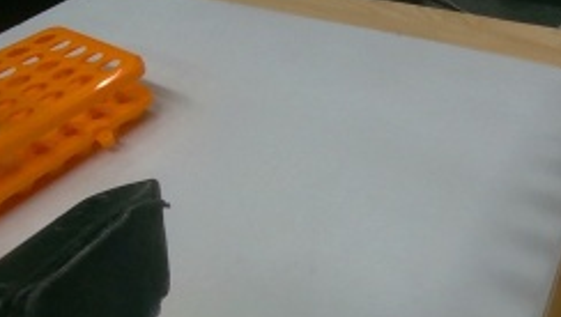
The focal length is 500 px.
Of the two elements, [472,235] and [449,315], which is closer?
[449,315]

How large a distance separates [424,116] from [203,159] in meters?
0.157

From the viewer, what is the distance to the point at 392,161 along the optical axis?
317 millimetres

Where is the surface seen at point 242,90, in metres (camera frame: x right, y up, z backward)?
(-0.028, 0.054, -0.413)

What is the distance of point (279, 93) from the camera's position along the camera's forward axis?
400 millimetres

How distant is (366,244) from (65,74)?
25.7 centimetres

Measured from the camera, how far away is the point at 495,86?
13.97 inches

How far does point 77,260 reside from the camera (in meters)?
0.067

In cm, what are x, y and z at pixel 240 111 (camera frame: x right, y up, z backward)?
(-2.9, 3.6, -39.1)

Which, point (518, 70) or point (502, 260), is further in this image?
point (518, 70)

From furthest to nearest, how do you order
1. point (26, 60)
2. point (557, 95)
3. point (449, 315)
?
point (26, 60) → point (557, 95) → point (449, 315)

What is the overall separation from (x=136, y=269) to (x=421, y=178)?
0.247 meters

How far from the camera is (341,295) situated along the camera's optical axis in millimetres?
251

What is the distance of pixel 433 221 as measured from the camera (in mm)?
273

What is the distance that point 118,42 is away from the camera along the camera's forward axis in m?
0.518

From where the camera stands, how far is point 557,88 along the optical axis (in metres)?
0.340

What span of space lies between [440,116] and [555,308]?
224 mm

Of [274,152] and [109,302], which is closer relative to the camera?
[109,302]

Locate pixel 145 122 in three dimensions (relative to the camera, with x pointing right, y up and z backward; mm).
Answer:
(-100, 27, -401)

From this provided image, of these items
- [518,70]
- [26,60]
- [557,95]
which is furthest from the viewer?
[26,60]

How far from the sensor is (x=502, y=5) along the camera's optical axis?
1.689 metres

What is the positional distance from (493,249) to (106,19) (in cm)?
47.1

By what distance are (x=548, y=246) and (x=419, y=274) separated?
7.0 centimetres
